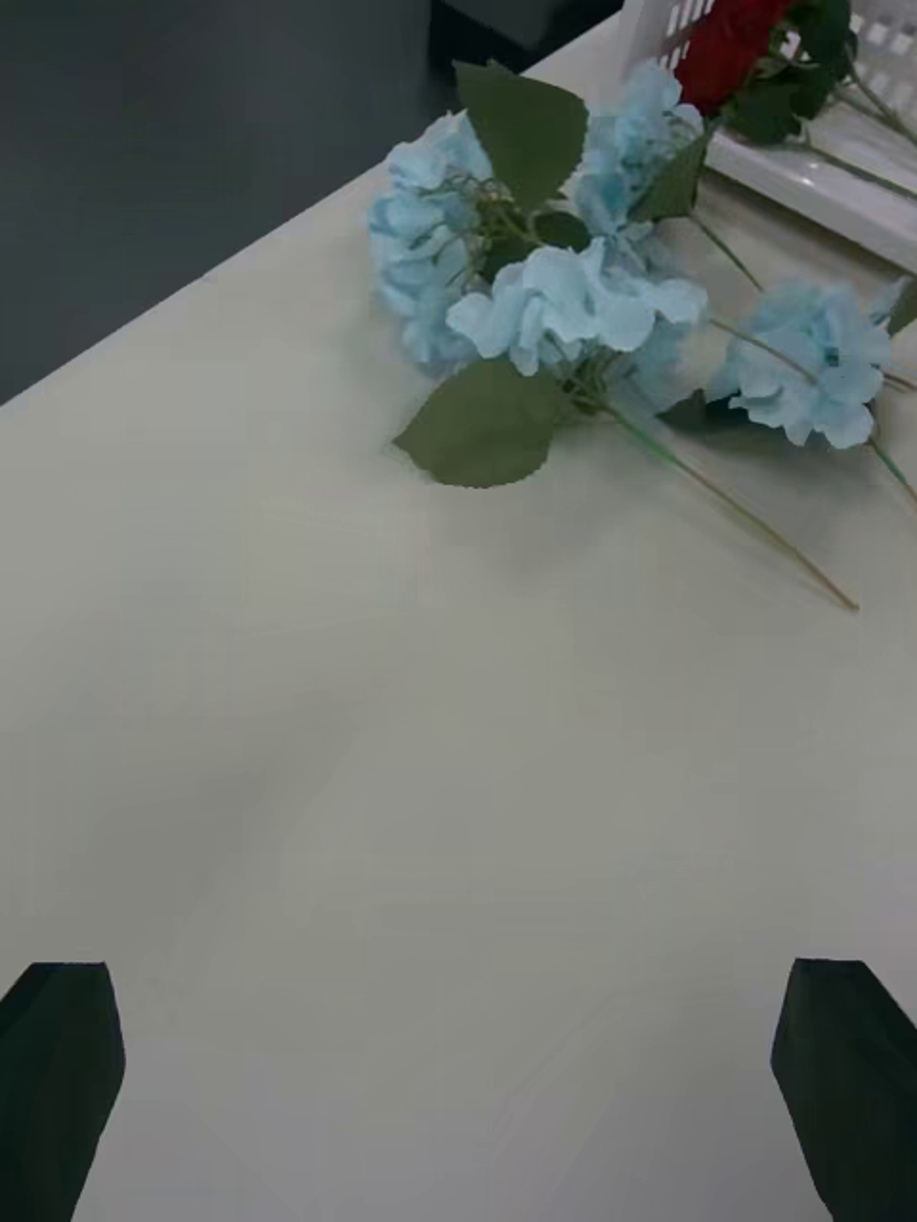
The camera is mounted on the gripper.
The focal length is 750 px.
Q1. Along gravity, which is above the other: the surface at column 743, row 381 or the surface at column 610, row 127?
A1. the surface at column 610, row 127

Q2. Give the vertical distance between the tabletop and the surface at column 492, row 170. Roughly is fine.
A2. around 9 cm

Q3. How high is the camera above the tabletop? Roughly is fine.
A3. around 35 cm

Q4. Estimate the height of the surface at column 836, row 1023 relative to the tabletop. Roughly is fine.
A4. around 26 cm

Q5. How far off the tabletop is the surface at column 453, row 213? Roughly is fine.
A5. around 7 cm

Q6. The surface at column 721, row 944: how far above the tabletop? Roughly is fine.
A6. around 0 cm

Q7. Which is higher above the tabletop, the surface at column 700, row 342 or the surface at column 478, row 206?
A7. the surface at column 478, row 206

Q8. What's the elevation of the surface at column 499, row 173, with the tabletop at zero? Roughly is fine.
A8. around 9 cm

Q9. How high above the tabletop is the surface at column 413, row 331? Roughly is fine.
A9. around 3 cm

